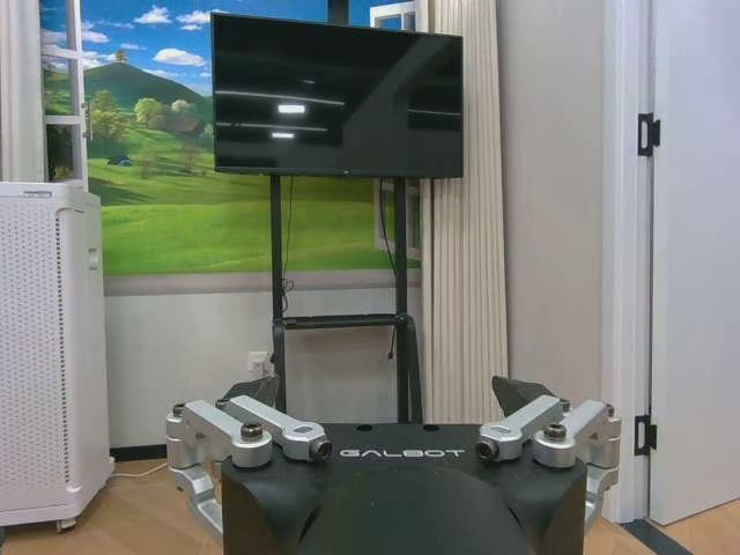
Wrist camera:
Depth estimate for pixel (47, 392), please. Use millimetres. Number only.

1318

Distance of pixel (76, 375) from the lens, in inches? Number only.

53.3

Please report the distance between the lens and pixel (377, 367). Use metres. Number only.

2.024

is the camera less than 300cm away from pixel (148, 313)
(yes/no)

yes

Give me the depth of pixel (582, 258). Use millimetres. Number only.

1499

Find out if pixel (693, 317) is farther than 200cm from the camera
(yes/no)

no

